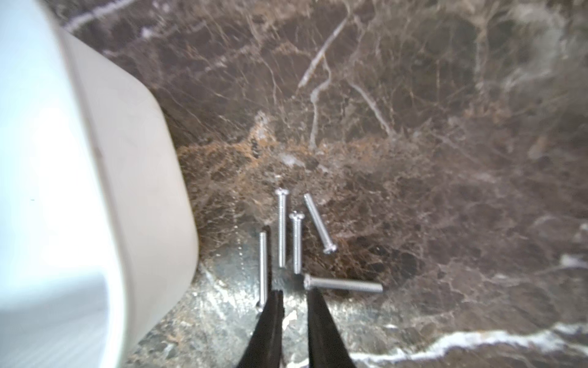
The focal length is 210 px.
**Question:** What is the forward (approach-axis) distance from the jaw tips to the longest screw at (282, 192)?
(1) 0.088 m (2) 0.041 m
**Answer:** (2) 0.041 m

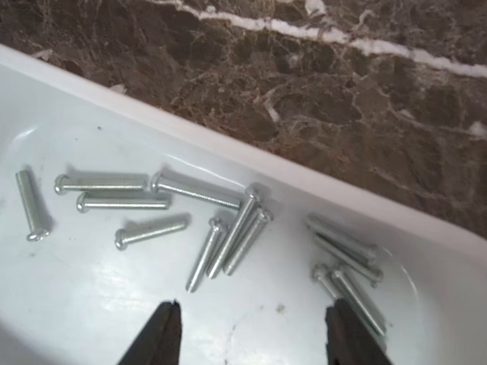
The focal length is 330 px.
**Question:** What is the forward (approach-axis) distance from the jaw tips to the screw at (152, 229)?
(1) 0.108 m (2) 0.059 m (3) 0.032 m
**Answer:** (2) 0.059 m

